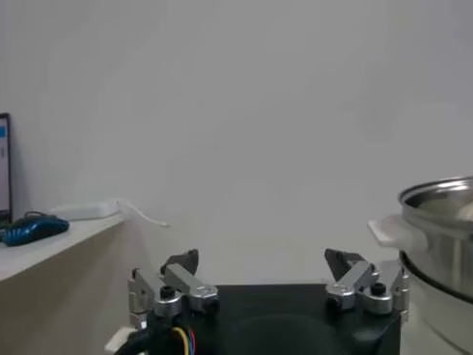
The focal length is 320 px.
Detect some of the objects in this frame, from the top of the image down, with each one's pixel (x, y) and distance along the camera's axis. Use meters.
- white power adapter: [106, 208]; 0.637 m
- blue computer mouse: [32, 228]; 0.487 m

